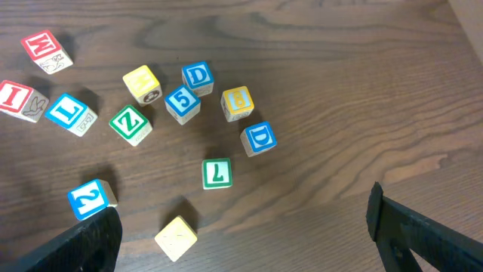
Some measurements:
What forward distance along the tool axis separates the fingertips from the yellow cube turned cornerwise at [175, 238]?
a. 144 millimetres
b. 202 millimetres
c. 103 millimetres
c
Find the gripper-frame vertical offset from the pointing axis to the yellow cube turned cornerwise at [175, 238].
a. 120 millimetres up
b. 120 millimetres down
b
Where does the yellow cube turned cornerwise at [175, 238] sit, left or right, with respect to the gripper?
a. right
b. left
b
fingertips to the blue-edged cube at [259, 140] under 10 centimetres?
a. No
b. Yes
a
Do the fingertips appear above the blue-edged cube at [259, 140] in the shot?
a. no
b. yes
a
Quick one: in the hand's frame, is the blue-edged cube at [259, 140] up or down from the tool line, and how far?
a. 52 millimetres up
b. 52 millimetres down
b
